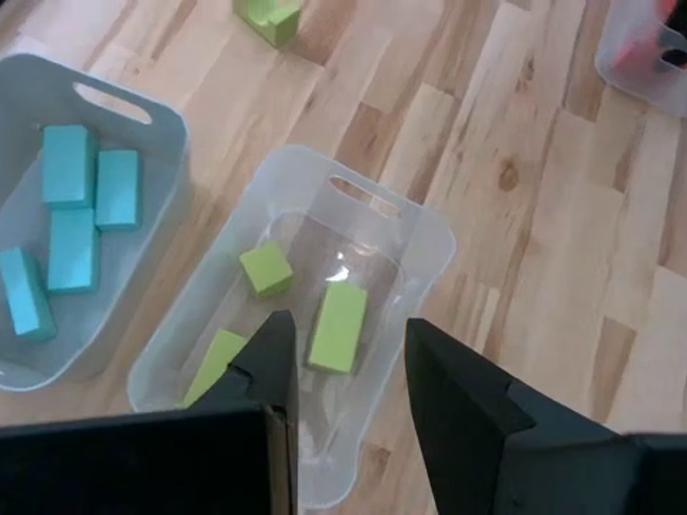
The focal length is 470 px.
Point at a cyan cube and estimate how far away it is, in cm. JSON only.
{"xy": [69, 143], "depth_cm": 34.0}
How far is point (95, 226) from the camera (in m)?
0.34
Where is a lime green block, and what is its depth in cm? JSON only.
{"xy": [269, 272], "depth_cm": 33.4}
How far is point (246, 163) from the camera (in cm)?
39.4
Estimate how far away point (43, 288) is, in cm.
33.0
